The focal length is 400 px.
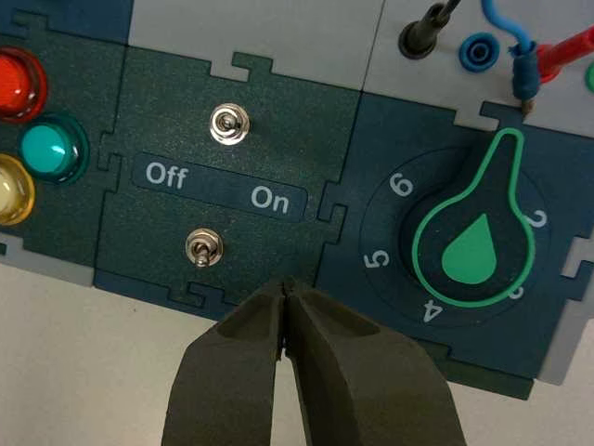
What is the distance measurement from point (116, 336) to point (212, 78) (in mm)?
134

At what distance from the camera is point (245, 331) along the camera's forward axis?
0.297 feet

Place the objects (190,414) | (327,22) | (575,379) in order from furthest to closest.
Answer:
(575,379) → (327,22) → (190,414)

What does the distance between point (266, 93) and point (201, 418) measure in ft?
0.424

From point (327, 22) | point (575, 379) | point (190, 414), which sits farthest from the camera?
point (575, 379)

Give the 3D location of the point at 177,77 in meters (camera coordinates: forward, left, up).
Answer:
(0.163, 0.051, 0.062)

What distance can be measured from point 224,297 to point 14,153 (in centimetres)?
11.9

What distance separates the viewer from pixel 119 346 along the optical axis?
191 mm

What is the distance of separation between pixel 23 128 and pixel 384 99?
0.513ft

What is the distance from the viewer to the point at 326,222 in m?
0.168

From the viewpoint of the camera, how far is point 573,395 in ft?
0.613

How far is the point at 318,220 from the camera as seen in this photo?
0.168 m

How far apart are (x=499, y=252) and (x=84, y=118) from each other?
175 mm

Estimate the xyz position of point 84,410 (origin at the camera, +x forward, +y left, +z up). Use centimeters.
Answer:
(19.7, 11.2, -9.9)

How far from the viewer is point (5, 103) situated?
0.159 m

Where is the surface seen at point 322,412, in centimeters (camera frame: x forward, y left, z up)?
(10.2, -0.6, -4.9)

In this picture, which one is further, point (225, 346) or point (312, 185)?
point (312, 185)

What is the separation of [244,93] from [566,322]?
16.1 centimetres

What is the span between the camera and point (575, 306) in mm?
169

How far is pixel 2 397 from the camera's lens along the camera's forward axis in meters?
0.200

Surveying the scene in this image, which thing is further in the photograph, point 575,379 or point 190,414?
point 575,379

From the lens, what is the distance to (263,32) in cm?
15.9

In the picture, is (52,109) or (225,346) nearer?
(225,346)
